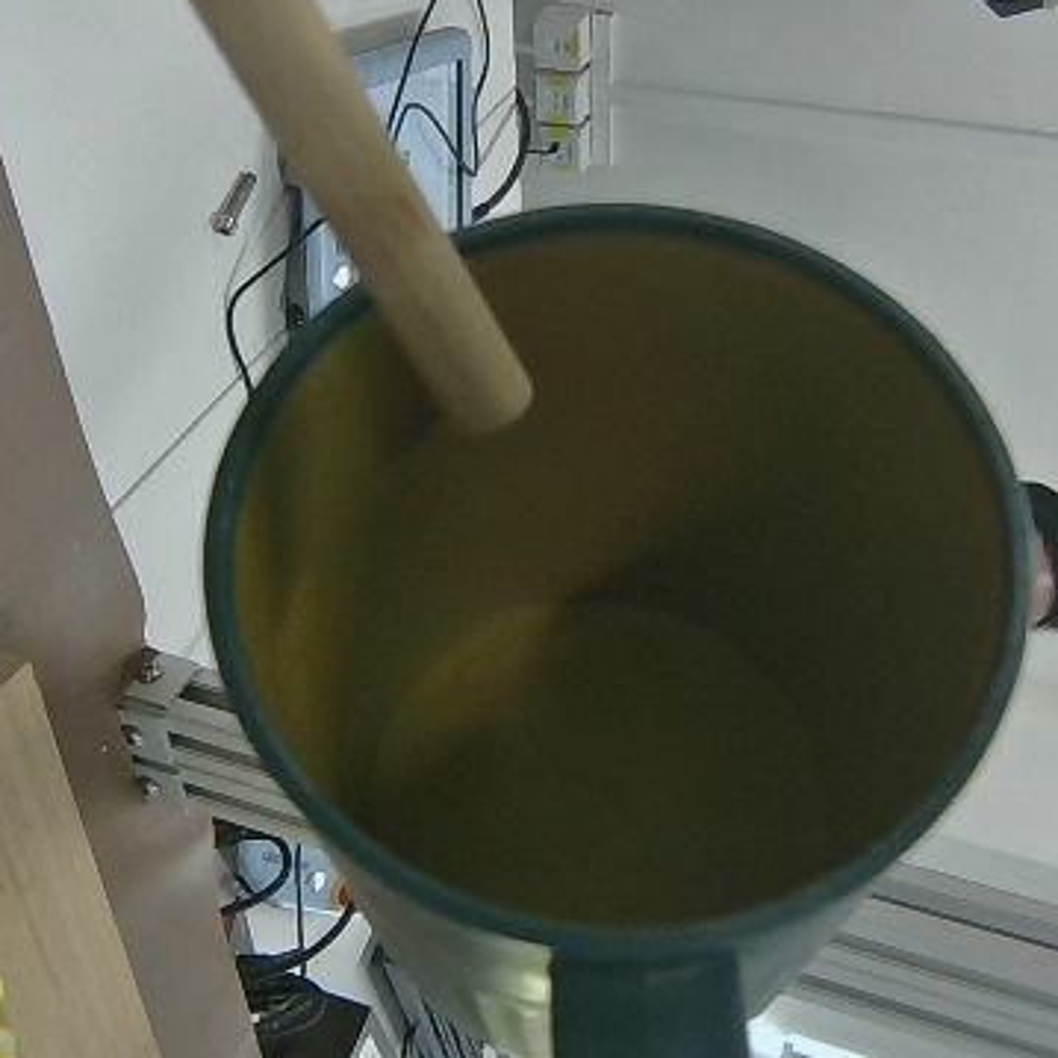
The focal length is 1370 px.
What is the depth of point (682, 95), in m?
2.478
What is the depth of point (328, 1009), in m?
1.039
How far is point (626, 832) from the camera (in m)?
0.172
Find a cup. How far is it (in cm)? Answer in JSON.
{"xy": [602, 714], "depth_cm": 18.1}
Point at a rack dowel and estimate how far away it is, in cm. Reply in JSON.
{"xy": [293, 66], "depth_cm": 11.7}
